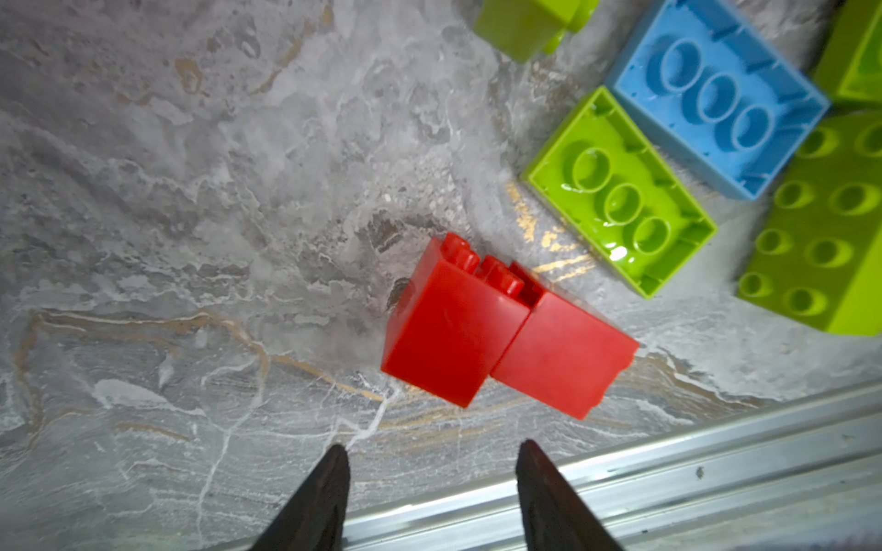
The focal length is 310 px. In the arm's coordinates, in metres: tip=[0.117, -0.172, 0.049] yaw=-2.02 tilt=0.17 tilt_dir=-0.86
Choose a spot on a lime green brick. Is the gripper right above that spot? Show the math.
Lime green brick: at (598, 173)
Spot straight below the gripper: (421, 377)
Error right in the picture ≈ 0.060 m
Error up in the picture ≈ 0.079 m
Picture right, in the arm's axes = (cos(yaw), sin(yaw)) = (cos(-2.02), sin(-2.02)) = (-0.434, -0.901)
Picture up, in the arm's axes = (-sin(yaw), cos(yaw)) = (0.901, -0.434)
Move = error right · picture right + error up · picture up = 0.060 · (-0.434, -0.901) + 0.079 · (0.901, -0.434) = (0.045, -0.088) m
Target = tip + move = (0.117, -0.172) + (0.045, -0.088) = (0.162, -0.260) m
Distance to move = √(0.045² + (-0.088)²) = 0.099 m
Lined up (within 0.02 m)? 0.099 ≥ 0.02, so no
